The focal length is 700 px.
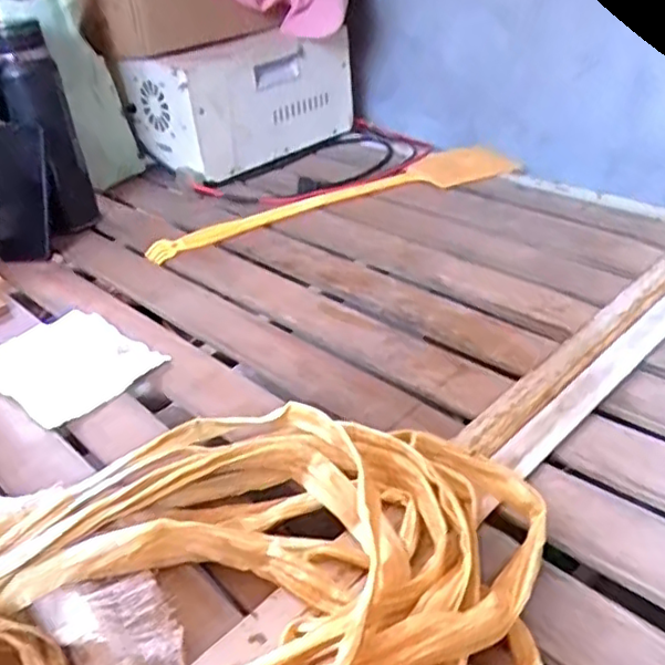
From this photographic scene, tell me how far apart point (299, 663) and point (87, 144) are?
825mm

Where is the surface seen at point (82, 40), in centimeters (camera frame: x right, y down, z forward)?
(-35.5, -41.4, 99.0)

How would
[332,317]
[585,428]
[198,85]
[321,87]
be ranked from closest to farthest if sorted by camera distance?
[585,428]
[332,317]
[198,85]
[321,87]

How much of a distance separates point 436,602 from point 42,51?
81.2 cm

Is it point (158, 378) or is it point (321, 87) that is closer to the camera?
point (158, 378)

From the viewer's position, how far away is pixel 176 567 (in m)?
0.463

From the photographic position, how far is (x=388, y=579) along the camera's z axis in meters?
0.410

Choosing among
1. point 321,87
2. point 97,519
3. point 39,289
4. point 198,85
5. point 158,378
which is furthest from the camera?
point 321,87

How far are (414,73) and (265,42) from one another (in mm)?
247

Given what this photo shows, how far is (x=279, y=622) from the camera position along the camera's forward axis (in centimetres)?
43.1

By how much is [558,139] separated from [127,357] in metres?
0.691

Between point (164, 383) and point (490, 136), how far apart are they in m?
0.668

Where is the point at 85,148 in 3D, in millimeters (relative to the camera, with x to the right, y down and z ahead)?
(-345, -257, 976)

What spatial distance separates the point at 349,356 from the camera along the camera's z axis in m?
0.663

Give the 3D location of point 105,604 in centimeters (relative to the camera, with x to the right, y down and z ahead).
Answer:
(-14.2, 17.0, 43.6)

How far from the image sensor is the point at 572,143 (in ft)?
3.298

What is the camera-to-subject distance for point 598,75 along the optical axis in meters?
0.951

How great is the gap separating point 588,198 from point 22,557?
75.3cm

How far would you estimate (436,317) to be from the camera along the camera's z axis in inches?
27.52

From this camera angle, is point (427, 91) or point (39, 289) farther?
point (427, 91)

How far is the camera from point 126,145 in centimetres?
107.8

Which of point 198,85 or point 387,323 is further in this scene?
point 198,85

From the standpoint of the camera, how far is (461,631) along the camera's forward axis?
37.0 centimetres
